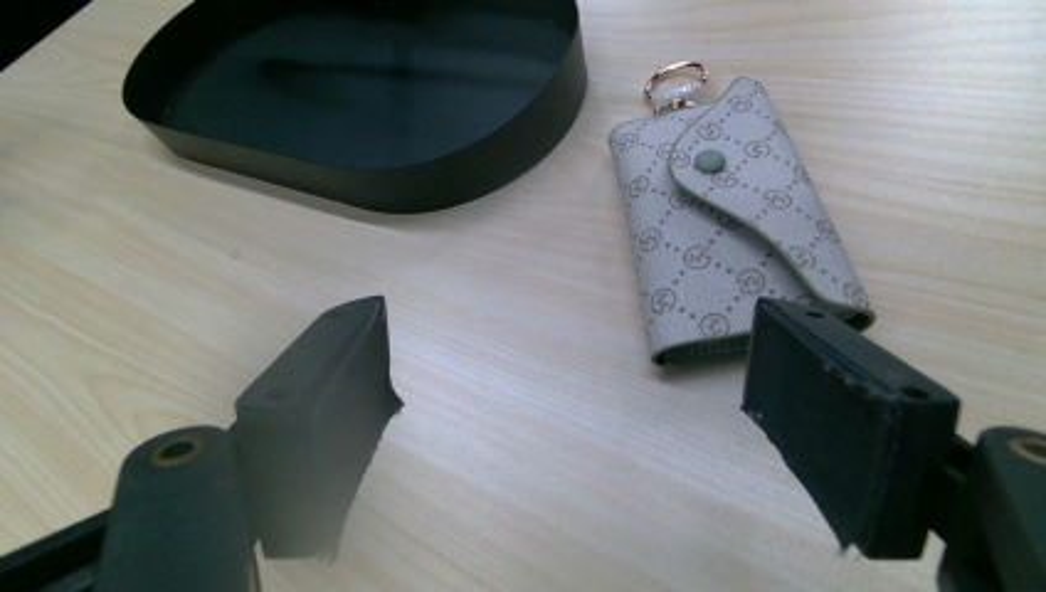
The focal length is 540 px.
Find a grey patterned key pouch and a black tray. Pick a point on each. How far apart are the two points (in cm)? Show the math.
Grey patterned key pouch: pixel (736, 240), depth ≈ 17.3 cm
Black tray: pixel (386, 104), depth ≈ 29.1 cm
Difference in the image plane ≈ 16.7 cm
Depth difference = 29.1 − 17.3 = 11.8 cm
Distance = √(difference in the image plane² + depth difference²) = √(16.7² + 11.8²) = 20.4 cm
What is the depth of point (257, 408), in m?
0.07
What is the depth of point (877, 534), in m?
0.07
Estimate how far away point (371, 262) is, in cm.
23.6
